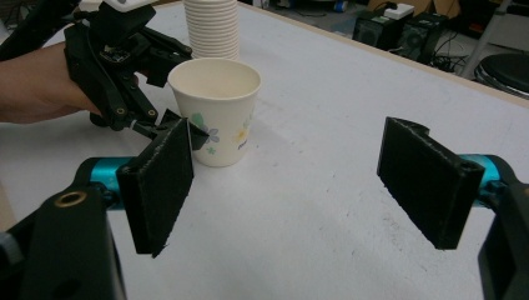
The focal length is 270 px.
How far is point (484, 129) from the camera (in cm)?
31.3
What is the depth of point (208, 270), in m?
0.188
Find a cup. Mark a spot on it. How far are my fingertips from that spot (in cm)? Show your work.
Where the fingertips would meet: at (285, 165), depth ≈ 11.2 cm
Cup: at (215, 84), depth ≈ 25.9 cm
Forward = object depth − fingertip depth = 25.9 − 11.2 = 14.7 cm
Right of the fingertips ≈ -5.6 cm
Down from the fingertips ≈ -6.9 cm
Total distance = √(forward² + right² + down²) = √(14.7² + (-5.6)² + (-6.9)²) = 17.2 cm
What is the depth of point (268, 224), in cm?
21.5
